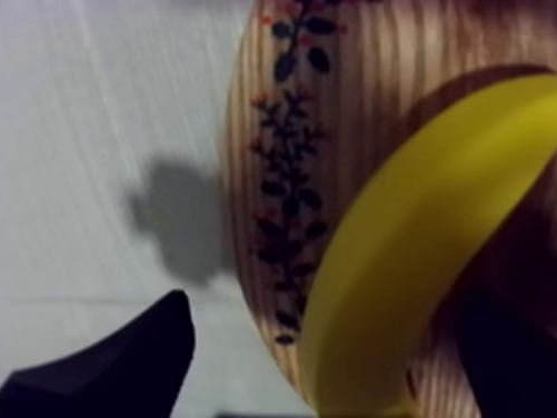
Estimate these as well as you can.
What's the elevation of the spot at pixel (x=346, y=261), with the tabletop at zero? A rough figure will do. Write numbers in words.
Four centimetres.

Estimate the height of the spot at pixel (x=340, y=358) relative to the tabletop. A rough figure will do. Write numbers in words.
Four centimetres.

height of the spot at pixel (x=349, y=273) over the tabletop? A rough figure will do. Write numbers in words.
Four centimetres.

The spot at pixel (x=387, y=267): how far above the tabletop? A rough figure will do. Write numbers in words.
Four centimetres.

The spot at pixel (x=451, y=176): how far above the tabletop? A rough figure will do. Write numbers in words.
Three centimetres.

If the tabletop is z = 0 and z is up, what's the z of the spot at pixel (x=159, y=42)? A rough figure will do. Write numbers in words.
Zero centimetres.

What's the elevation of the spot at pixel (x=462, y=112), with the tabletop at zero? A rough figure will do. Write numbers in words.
Two centimetres.

